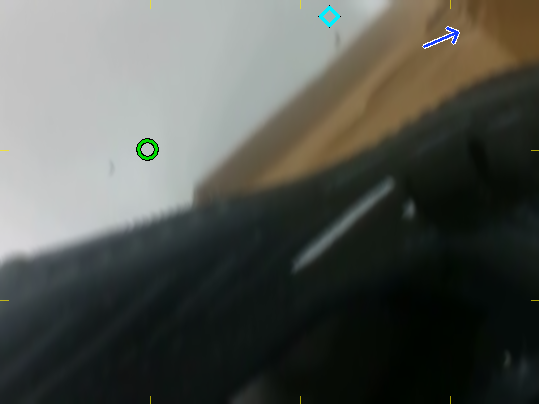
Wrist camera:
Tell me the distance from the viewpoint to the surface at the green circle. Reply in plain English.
The estimated depth of the surface at the green circle from the camera is 40.8 cm.
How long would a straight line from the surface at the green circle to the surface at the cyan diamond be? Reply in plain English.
The Euclidean distance from the surface at the green circle to the surface at the cyan diamond measures 12.7 cm.
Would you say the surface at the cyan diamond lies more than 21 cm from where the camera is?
Yes.
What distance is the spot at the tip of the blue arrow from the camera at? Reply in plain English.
From the viewpoint of this photo, the spot at the tip of the blue arrow is 43.6 cm away.
